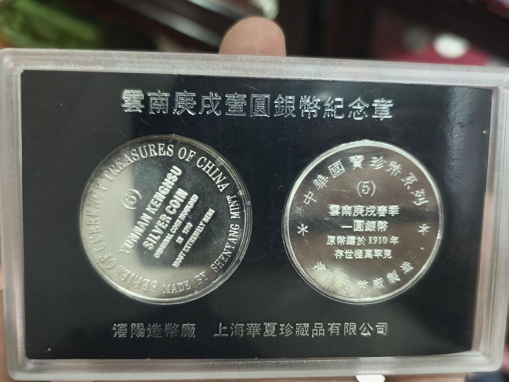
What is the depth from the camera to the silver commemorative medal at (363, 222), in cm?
10.8
